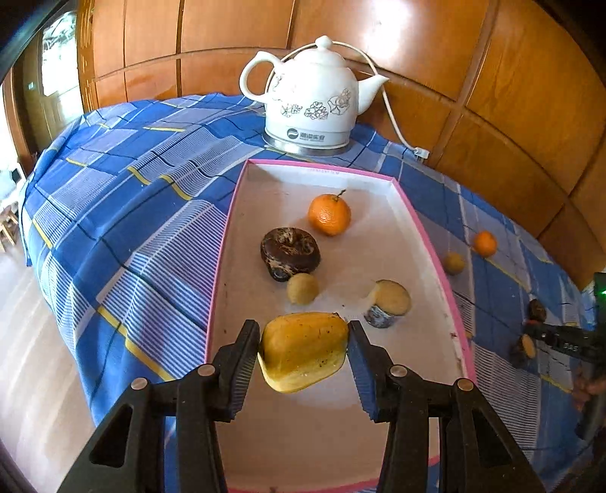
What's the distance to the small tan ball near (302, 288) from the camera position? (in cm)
~16.7 cm
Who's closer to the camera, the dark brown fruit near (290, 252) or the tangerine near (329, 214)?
The dark brown fruit
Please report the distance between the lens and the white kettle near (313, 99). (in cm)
~26.4 cm
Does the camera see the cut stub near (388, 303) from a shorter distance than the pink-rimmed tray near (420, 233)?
Yes
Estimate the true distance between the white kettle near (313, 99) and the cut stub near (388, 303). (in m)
~0.282 m
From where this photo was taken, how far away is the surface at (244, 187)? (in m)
~0.238 m
